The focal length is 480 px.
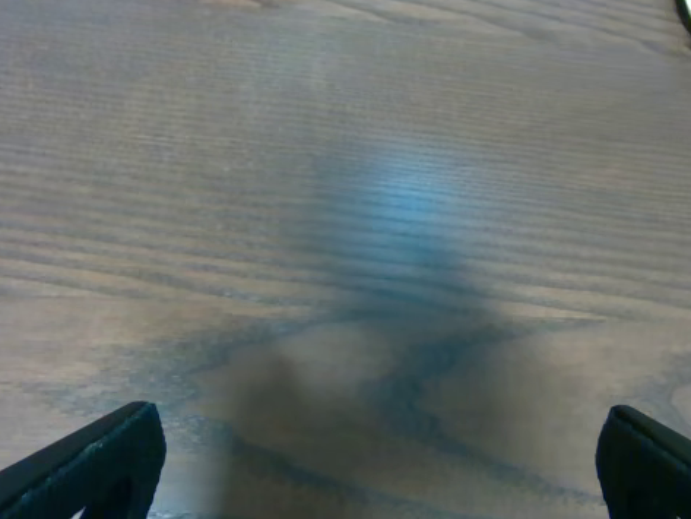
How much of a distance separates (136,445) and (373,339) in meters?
0.116

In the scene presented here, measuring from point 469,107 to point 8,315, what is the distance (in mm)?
230

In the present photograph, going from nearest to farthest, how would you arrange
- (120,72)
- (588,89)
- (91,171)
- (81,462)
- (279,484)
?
(81,462) < (279,484) < (91,171) < (120,72) < (588,89)

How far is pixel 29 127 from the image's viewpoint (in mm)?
224

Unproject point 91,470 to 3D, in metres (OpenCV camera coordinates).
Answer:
(-0.040, 0.033, 0.076)

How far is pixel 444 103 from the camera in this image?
25.2 centimetres

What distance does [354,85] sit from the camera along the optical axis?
252mm

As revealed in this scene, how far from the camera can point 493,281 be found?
20.9 cm

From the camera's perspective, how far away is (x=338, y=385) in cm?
18.5

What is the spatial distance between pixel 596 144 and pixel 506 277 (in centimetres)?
10.3

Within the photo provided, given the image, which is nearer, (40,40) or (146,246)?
(146,246)

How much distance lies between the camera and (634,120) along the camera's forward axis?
258 mm

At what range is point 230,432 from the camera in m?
0.175

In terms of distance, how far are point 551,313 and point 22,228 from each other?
0.227 m

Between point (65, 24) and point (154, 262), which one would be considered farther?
point (65, 24)

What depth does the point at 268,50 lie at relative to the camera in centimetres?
25.8

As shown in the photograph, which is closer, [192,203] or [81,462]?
[81,462]

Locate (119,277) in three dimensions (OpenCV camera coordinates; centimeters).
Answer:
(-9.1, 0.7, 19.7)

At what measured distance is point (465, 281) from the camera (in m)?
0.208

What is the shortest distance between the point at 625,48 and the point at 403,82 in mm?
151

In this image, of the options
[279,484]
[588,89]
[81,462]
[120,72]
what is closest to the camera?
[81,462]

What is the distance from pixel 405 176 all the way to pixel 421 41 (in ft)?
0.315

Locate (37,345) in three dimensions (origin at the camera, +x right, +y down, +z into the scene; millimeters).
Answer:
(-114, 32, 183)
